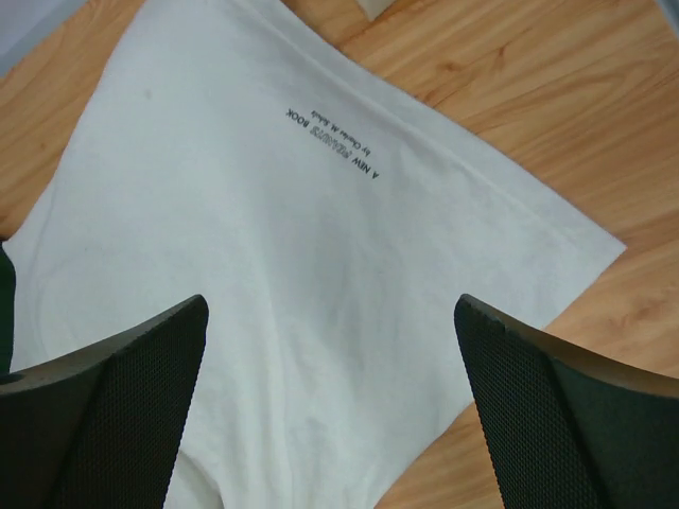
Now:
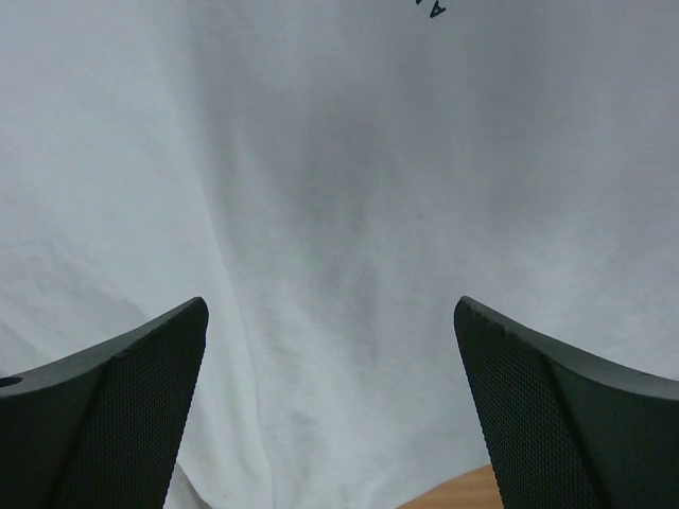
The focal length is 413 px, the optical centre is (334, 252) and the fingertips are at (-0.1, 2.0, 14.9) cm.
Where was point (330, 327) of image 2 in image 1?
[333, 345]
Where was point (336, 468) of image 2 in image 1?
[340, 468]
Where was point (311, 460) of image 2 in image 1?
[322, 464]
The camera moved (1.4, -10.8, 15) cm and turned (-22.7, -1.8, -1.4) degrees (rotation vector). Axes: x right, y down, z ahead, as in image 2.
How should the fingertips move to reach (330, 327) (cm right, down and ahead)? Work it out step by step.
In image 1: (333, 345)
Lens distortion: small
Corrected for the turn = (333, 345) rotated by (22.7, 1.8, 1.4) degrees = (346, 179)
Disparity in y = 179 − 327 = -148 px
Pixels from centre = 179 − 252 = -73 px
Depth = (focal length × move down − pixels from centre × move ahead) / disparity = (413 × (-10.8) − (-73) × 15) / (-148) = (-4460.4 − (-1095)) / (-148) = -3365.4 / (-148) = 22.7 cm
Right of the camera = (x − centre x) × depth / focal length = (330 − 334) × 22.7 / 413 = -0.2 cm
Down from the camera = (y − centre y) × depth / focal length = (327 − 252) × 22.7 / 413 = 4.1 cm
From the fingertips = (right, down, depth) − fingertips = (-0.2, 4.1, 22.7) − (-0.1, 2.0, 14.9) = (-0.1, 2.1, 7.8) cm
Between the fingers? no
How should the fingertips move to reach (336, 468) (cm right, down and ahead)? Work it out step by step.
In image 1: (340, 468)
Lens distortion: small
Corrected for the turn = (340, 468) rotated by (22.7, 1.8, 1.4) degrees = (349, 288)
Disparity in y = 288 − 468 = -180 px
Pixels from centre = 288 − 252 = 36 px
Depth = (focal length × move down − pixels from centre × move ahead) / disparity = (413 × (-10.8) − 36 × 15) / (-180) = (-4460.4 − 540) / (-180) = -5000.4 / (-180) = 27.8 cm
Right of the camera ≈ 0.1 cm
Down from the camera ≈ 14.7 cm
From the fingertips = (right, down, depth) − fingertips = (0.1, 14.7, 27.8) − (-0.1, 2.0, 14.9) = (0.2, 12.7, 12.9) cm
Between the fingers? no
